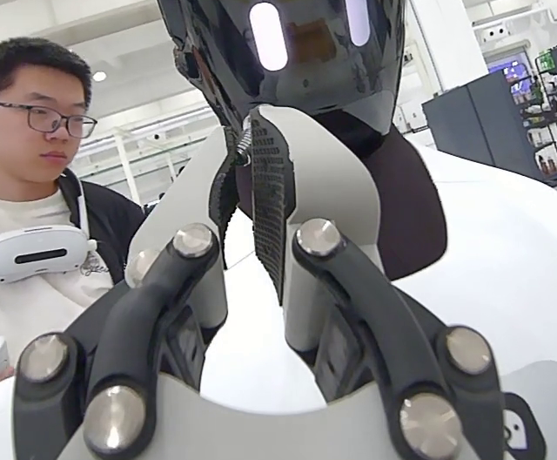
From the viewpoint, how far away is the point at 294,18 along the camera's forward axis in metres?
0.202

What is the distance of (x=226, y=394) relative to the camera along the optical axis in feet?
0.751

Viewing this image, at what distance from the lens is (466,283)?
0.224 meters

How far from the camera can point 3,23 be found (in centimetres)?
378.4

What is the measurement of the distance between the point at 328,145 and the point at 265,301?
0.158 meters

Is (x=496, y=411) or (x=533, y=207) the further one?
(x=533, y=207)

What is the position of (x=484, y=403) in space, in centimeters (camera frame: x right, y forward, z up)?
(3.2, 7.1, -2.7)

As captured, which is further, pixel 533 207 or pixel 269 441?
pixel 533 207

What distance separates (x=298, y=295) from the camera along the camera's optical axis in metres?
0.094

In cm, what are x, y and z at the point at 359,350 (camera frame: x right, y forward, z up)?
(1.3, 8.0, -2.1)

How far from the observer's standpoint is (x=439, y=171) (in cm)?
28.9

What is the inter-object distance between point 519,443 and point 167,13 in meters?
0.261

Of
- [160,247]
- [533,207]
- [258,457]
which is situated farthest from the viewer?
[533,207]

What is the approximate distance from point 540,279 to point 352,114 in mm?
137

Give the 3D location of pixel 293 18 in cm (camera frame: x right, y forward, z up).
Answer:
(0.5, 20.2, 10.9)

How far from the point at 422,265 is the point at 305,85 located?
0.117 m

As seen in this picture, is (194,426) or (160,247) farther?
(160,247)

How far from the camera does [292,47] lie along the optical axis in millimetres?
212

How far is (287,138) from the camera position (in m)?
0.109

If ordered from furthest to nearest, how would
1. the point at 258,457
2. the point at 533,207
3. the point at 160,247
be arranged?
the point at 533,207 → the point at 160,247 → the point at 258,457

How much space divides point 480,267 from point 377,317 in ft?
0.582

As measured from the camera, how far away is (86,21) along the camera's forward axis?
154.82 inches

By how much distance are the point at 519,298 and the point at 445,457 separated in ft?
0.610
